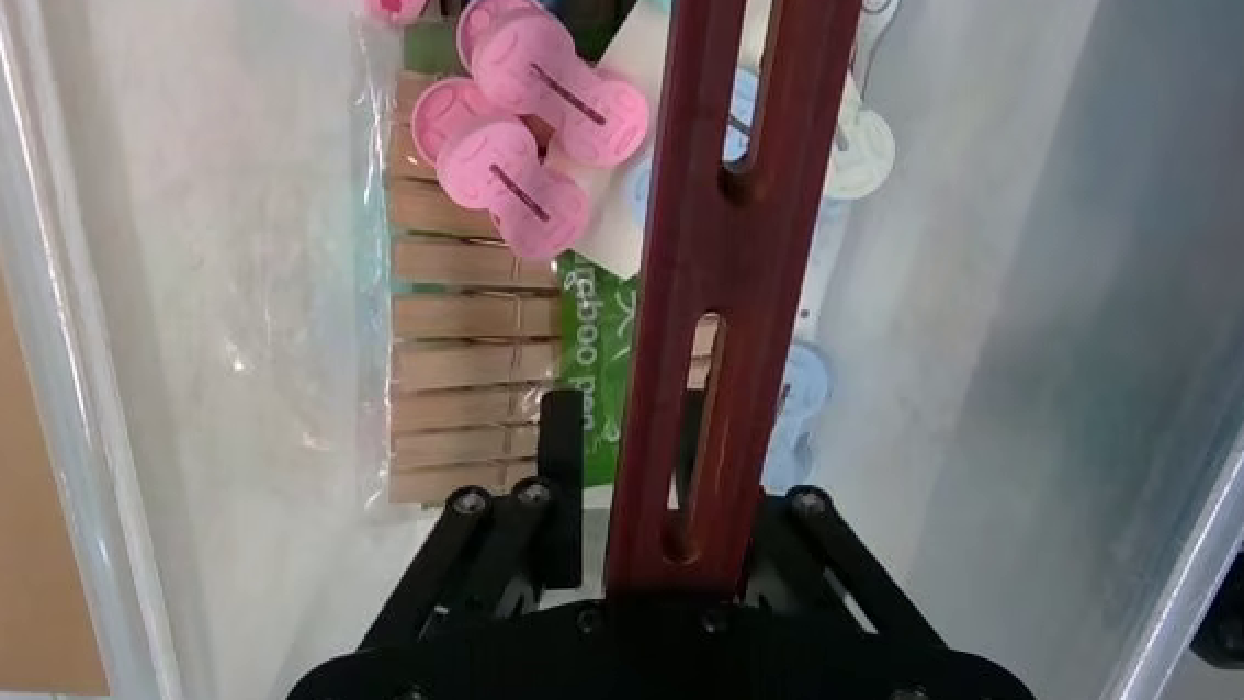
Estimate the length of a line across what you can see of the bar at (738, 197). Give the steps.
True size ≈ 2.0 cm
Opposite edges: (654, 187), (818, 207)
Size in pixels = √((818 − 654)² + (207 − 187)²) = 165 px
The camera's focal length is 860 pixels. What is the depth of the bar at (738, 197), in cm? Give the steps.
Distance from the camera = focal length × true size / size in pixels = 860 × 2.0 / 165 = 10.4 cm
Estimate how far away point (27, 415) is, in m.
0.359
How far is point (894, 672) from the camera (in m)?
0.114
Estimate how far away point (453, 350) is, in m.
0.243
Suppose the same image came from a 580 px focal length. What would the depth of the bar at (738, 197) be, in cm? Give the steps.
Distance from the camera = focal length × true size / size in pixels = 580 × 2.0 / 165 = 7.0 cm
